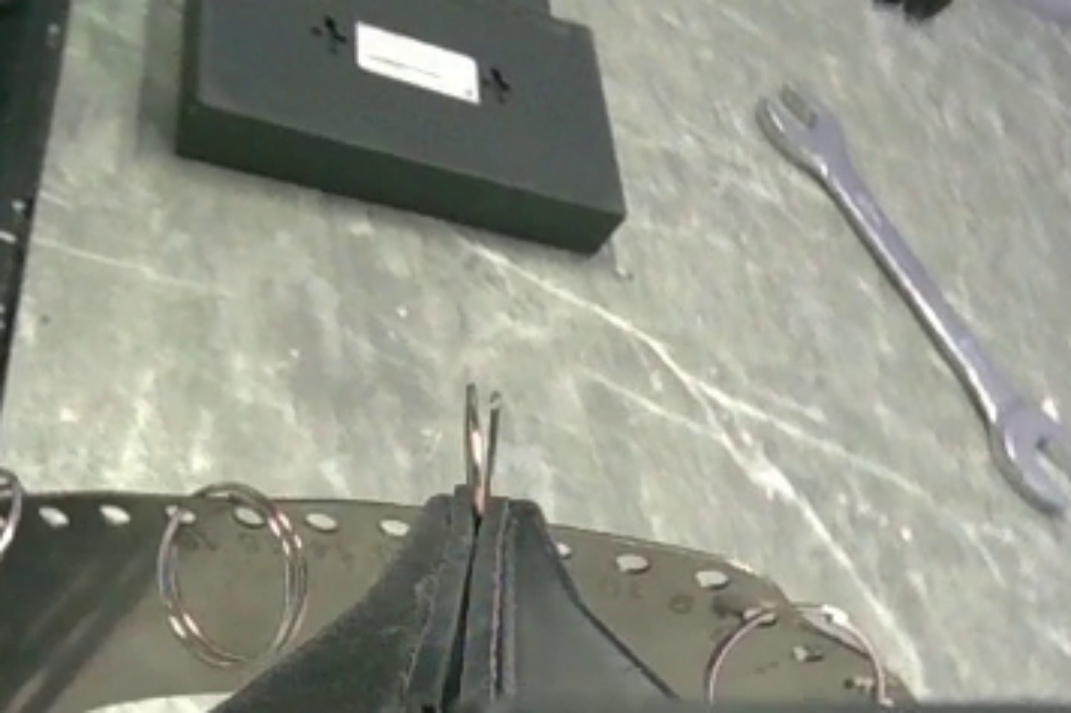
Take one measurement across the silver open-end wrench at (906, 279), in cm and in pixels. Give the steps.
Physical size ≈ 22.4 cm
Endpoints: (772, 96), (1069, 501)
Size in pixels = √((1069 - 772)² + (501 - 96)²) = 502 px
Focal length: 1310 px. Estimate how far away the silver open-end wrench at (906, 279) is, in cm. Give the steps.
Distance from the camera = focal length × physical size / size in pixels = 1310 × 22.4 / 502 = 58.5 cm
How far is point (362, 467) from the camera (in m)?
0.39
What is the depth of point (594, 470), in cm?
43.6
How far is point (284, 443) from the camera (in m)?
0.38
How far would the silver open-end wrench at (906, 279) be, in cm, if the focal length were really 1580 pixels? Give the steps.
Distance from the camera = focal length × physical size / size in pixels = 1580 × 22.4 / 502 = 70.5 cm
